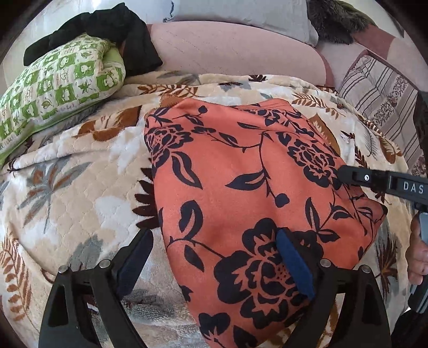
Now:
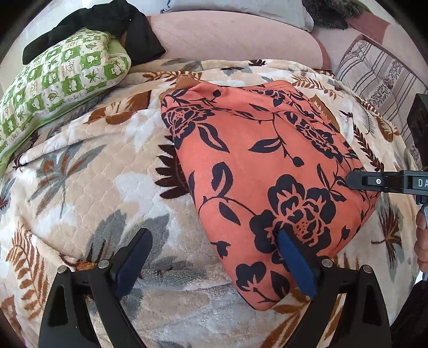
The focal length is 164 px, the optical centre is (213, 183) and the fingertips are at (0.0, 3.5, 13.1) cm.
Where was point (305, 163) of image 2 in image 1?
[291, 201]
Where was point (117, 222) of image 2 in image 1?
[94, 247]
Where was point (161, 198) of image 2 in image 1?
[136, 228]
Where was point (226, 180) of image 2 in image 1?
[195, 222]
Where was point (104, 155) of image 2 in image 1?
[88, 173]
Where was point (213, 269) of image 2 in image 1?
[182, 309]
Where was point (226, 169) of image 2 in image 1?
[196, 208]
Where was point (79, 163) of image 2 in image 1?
[65, 178]
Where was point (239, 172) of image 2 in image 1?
[211, 212]
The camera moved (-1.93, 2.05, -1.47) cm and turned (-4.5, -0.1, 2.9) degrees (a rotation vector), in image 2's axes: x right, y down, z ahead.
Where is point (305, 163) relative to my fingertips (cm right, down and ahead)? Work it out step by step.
In image 1: (291, 201)
Lens distortion: too large to triangulate
Depth by eye ~ 12.9 cm
Right of the camera ~ 8.2 cm
Down from the camera ~ -1.8 cm
Offset = (right, down, depth) - fingertips = (8.2, -1.8, 12.9) - (0.0, 3.5, 13.1) = (8.2, -5.3, -0.2) cm
Between the fingers? no
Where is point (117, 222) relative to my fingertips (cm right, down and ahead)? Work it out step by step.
In image 1: (94, 247)
Lens distortion: too large to triangulate
Depth by eye ~ 14.3 cm
Right of the camera ~ -9.7 cm
Down from the camera ~ 3.9 cm
Offset = (right, down, depth) - fingertips = (-9.7, 3.9, 14.3) - (0.0, 3.5, 13.1) = (-9.7, 0.4, 1.2) cm
Between the fingers? no
